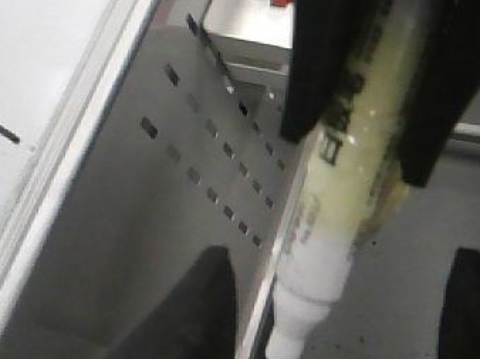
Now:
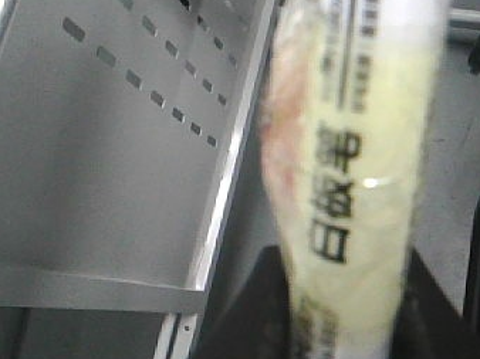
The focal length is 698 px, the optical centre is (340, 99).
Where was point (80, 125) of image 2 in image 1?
[145, 213]
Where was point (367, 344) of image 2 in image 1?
moved
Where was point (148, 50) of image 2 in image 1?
[208, 150]
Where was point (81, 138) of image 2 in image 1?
[145, 225]
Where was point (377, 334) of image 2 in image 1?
moved
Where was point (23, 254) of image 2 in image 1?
[85, 328]
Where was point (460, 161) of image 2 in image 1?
out of view
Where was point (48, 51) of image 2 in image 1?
[127, 145]
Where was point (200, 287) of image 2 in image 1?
out of view
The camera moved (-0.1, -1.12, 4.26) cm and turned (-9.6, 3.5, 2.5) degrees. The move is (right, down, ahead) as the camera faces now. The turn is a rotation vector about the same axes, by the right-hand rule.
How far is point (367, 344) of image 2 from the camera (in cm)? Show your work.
In image 1: it moved, so can't triangulate
Estimated depth ~ 10.0 cm
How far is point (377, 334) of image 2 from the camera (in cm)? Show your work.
In image 1: it moved, so can't triangulate
Estimated depth ~ 10.0 cm
